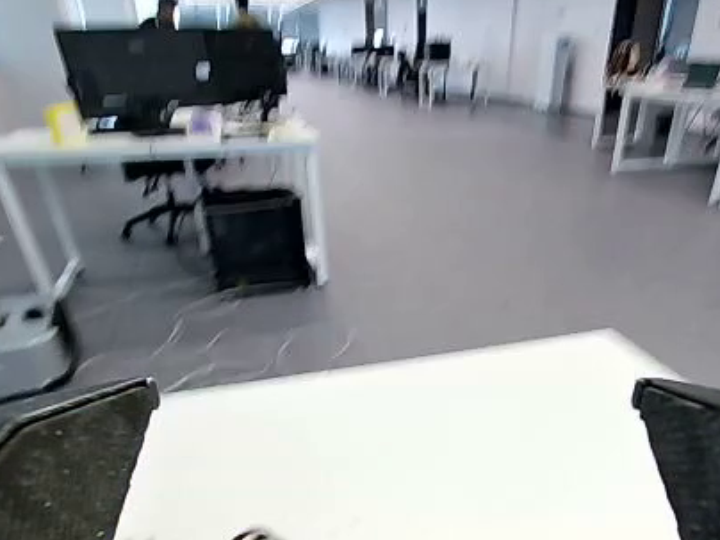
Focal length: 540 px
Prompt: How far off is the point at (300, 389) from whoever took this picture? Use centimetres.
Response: around 64cm

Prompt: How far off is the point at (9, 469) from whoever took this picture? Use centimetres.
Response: around 6cm

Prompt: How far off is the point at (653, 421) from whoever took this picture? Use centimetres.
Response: around 8cm

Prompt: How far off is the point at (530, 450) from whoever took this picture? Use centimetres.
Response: around 51cm

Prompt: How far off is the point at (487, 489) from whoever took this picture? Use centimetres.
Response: around 46cm

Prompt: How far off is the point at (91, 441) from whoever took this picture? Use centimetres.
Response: around 8cm

